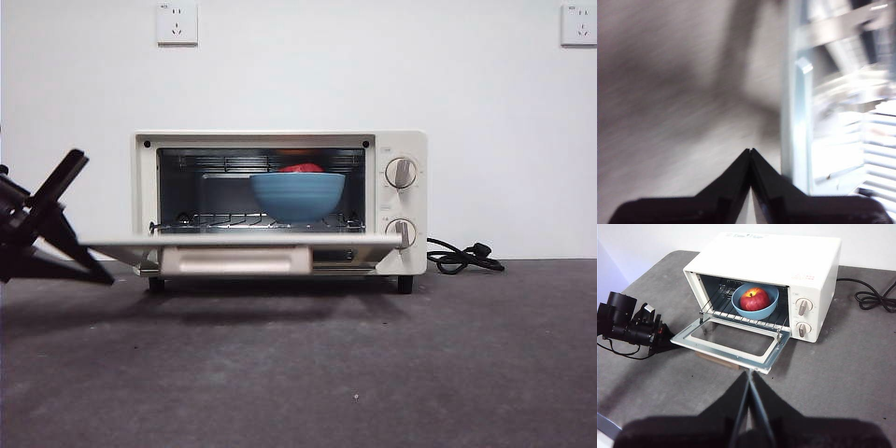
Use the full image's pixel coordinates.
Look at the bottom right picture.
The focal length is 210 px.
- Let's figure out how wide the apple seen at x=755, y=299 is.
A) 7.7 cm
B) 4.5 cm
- A) 7.7 cm
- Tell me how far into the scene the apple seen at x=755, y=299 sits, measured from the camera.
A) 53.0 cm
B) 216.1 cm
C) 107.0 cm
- A) 53.0 cm
